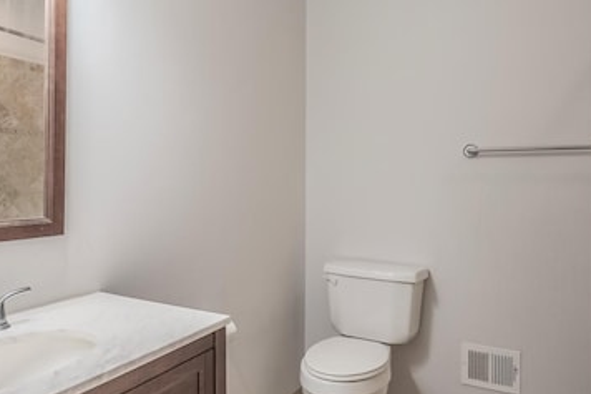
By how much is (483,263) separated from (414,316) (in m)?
0.40

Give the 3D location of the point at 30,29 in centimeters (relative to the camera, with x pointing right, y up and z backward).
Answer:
(-69, 44, -115)

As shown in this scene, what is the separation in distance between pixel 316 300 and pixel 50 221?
1.67 meters

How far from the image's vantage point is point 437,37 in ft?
7.51

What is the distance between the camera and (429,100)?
2.32 meters

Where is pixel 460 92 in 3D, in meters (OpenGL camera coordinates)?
(0.76, 0.50, -2.26)

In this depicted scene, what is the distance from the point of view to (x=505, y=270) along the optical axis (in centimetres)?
224

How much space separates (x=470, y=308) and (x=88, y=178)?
5.88 ft

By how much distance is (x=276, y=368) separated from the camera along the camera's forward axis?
7.75 feet

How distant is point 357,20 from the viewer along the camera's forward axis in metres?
2.45

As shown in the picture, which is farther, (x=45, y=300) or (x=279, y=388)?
(x=279, y=388)

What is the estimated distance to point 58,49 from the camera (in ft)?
3.92

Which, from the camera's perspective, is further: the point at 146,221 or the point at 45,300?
the point at 146,221

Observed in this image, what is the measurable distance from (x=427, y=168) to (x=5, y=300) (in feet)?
6.14

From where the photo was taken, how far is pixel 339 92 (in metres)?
2.51

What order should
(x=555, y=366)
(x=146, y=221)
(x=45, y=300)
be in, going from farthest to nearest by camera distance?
(x=555, y=366)
(x=146, y=221)
(x=45, y=300)

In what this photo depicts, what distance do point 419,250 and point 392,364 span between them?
1.98ft

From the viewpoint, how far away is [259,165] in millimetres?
2189

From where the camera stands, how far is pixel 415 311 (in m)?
2.25

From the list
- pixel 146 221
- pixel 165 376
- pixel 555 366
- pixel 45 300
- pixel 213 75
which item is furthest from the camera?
pixel 555 366

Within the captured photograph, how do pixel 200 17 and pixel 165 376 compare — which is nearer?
pixel 165 376

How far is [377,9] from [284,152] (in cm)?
87

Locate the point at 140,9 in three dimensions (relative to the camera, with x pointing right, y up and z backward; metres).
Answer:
(-0.51, 0.62, -1.48)
